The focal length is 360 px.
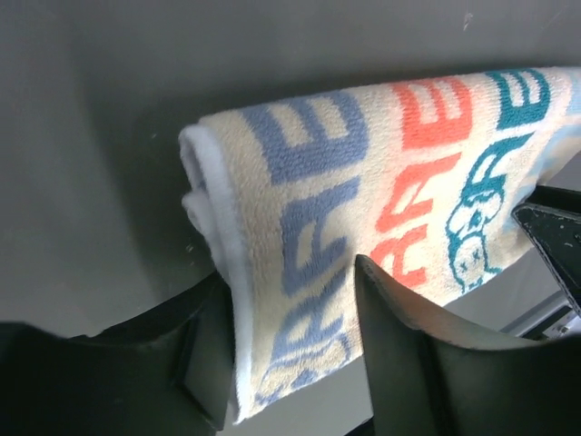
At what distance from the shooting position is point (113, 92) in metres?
0.099

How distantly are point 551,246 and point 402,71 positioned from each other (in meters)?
0.161

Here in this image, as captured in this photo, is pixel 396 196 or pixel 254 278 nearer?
pixel 254 278

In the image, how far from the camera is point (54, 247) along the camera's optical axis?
109 mm

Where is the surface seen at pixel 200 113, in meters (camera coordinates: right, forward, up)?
(-0.031, 0.114, 0.034)

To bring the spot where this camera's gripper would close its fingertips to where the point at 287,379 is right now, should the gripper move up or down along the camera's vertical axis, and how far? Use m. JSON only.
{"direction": "down", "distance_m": 0.052}

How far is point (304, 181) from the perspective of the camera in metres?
0.111

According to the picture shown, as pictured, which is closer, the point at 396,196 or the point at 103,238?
the point at 103,238

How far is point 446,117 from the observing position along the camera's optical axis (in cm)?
14.0

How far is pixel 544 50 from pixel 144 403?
0.821ft

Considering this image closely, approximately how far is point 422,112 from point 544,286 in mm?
378

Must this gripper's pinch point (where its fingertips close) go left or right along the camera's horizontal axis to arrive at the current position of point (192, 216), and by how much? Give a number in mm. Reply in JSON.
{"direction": "left", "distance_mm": 32}

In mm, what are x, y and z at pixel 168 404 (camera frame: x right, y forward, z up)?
(-25, 69, -37)

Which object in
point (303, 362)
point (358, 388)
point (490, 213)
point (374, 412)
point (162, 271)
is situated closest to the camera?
point (374, 412)

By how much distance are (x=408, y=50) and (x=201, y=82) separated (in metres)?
0.090

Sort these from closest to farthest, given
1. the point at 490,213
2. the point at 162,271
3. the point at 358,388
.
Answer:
the point at 162,271 < the point at 490,213 < the point at 358,388

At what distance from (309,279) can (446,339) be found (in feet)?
0.247

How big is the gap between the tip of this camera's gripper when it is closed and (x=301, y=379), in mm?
57

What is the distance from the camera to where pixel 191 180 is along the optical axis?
0.347 feet

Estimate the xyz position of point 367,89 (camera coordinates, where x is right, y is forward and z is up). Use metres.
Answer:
(0.026, 0.127, 0.046)

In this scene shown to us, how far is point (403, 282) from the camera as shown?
183 millimetres

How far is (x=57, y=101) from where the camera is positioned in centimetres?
9.3

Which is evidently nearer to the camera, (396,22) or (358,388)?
(396,22)

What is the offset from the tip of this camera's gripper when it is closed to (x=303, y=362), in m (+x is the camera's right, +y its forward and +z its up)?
(0.003, 0.009, -0.046)

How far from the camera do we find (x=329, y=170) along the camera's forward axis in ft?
0.379

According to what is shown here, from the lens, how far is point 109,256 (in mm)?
120

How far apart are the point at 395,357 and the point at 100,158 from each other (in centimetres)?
9.9
